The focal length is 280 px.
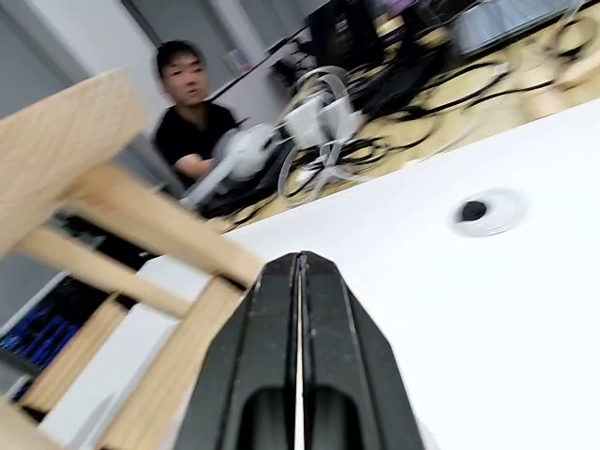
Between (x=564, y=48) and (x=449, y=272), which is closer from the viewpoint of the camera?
(x=449, y=272)

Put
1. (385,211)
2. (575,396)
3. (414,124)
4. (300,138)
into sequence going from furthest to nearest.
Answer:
(300,138) → (414,124) → (385,211) → (575,396)

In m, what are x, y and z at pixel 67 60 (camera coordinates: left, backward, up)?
(1.059, -1.286, 0.829)

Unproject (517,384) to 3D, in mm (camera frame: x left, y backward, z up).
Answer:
(-120, -157, -79)

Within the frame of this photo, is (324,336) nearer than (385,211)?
Yes

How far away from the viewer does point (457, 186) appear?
0.291m

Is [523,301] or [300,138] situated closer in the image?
[523,301]

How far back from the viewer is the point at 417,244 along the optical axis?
0.268 m

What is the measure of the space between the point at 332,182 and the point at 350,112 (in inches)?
5.36

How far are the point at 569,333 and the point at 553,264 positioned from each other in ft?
0.163

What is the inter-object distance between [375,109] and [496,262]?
0.436 m

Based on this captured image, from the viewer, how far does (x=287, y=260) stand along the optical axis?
0.284 ft

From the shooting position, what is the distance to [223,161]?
623 mm

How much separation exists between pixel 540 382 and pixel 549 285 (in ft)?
0.211

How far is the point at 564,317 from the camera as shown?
16.6 cm

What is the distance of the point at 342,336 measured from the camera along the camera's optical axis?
0.202 feet

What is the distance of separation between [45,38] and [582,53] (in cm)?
185.1

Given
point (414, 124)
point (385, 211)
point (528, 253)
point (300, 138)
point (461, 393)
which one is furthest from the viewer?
point (300, 138)

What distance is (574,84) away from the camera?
1.003 ft

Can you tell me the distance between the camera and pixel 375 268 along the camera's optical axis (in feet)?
0.910

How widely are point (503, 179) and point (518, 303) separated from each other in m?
0.133

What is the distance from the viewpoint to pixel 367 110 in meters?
0.580

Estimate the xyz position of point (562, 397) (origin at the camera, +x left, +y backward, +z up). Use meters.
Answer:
(-0.134, -0.142, -0.079)
